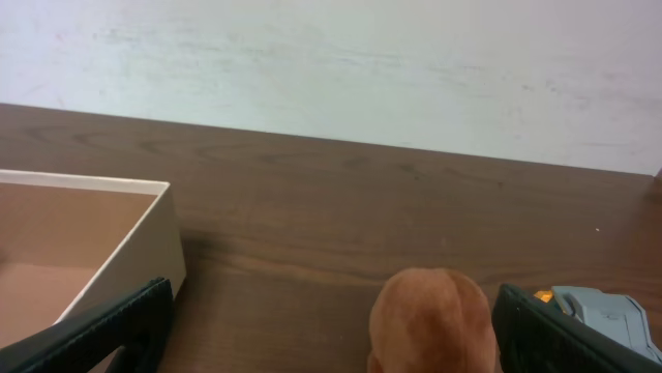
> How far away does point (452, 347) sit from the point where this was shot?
0.187m
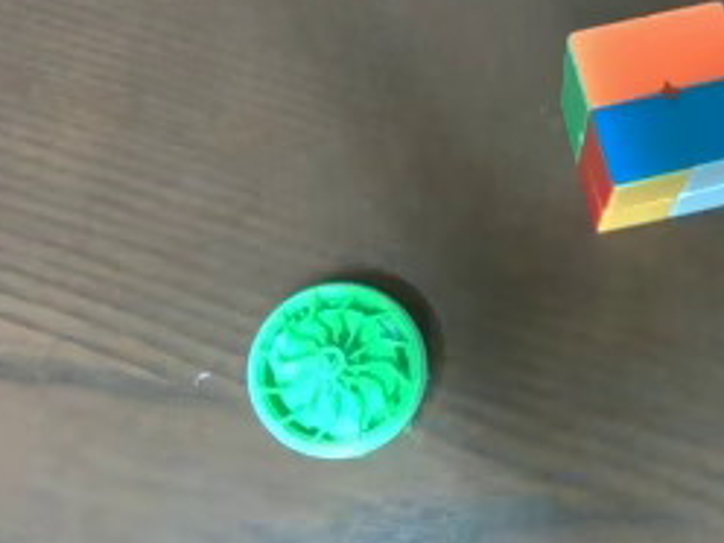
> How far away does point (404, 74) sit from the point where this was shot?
0.331m
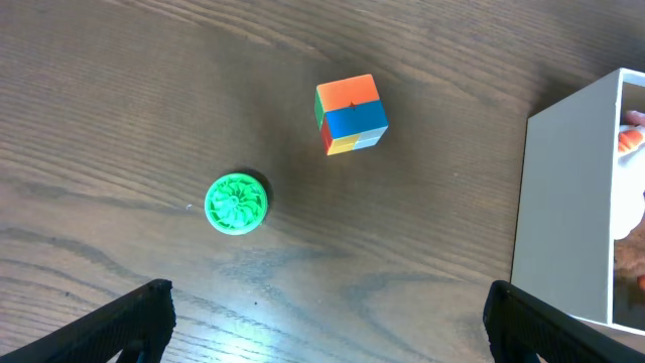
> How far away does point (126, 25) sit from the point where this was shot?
0.320m
